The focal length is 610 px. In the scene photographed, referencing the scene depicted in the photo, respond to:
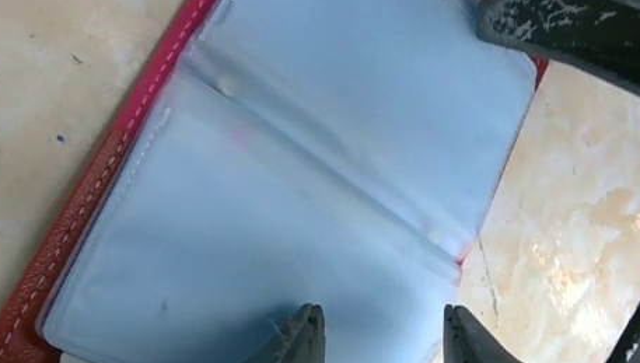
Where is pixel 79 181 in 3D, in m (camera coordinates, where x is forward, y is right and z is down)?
(0.131, -0.050, 0.000)

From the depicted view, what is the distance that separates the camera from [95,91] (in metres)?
0.134

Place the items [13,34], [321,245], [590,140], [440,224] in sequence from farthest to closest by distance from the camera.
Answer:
[590,140] → [440,224] → [321,245] → [13,34]

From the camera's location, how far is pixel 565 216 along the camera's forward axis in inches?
8.31

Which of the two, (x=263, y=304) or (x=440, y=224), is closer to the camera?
(x=263, y=304)

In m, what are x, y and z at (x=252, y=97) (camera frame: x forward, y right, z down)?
(0.145, -0.015, -0.019)

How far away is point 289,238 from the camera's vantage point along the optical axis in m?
0.147

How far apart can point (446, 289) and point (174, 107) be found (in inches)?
3.64

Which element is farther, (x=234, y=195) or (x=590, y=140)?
(x=590, y=140)

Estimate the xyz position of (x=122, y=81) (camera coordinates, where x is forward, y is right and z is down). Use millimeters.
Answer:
(137, -42, -21)

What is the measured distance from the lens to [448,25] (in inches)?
6.88

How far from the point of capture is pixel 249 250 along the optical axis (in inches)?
5.58

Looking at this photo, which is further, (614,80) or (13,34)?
(614,80)

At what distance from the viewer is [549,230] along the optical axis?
0.207 metres

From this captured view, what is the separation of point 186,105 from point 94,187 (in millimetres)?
26

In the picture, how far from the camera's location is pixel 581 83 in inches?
8.58

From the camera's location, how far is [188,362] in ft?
0.435

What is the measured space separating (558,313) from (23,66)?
17.9 centimetres

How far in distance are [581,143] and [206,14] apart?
14.5 centimetres

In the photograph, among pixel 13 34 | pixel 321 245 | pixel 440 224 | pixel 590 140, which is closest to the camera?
pixel 13 34

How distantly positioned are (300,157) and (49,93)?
2.17 inches

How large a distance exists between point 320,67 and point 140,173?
5.1cm

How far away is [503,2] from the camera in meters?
0.161
